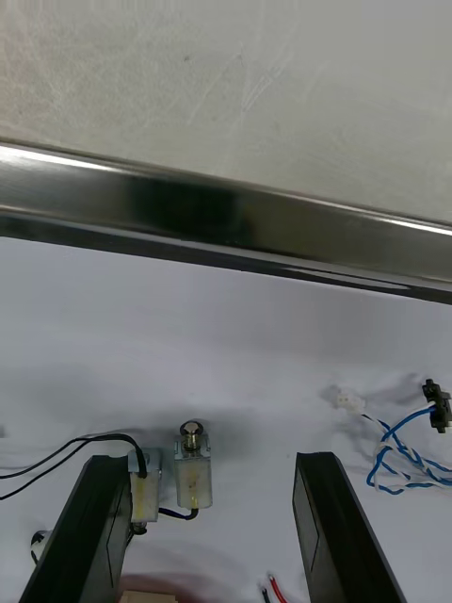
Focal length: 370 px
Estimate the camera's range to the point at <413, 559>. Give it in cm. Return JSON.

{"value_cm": 14.9}

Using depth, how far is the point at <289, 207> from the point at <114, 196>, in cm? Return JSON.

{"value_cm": 3.2}

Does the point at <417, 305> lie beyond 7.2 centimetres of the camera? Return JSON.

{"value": true}

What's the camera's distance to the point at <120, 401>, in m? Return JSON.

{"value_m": 0.111}

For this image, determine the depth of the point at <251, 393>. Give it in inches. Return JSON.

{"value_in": 4.5}

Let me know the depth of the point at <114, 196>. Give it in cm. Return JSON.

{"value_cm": 6.5}

